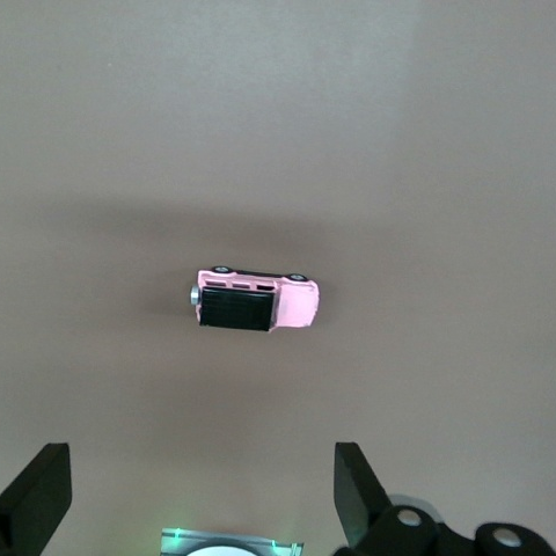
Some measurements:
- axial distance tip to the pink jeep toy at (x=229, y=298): 10.8 inches
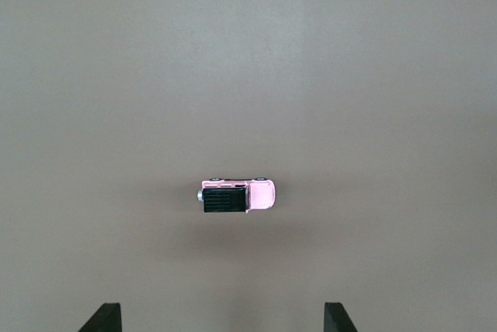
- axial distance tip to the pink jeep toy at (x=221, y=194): 16.1 inches
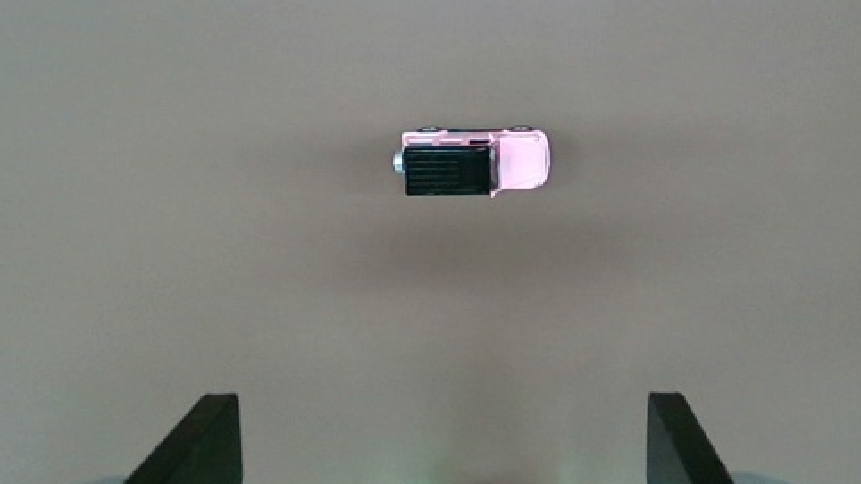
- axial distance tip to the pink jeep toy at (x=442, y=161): 16.0 inches
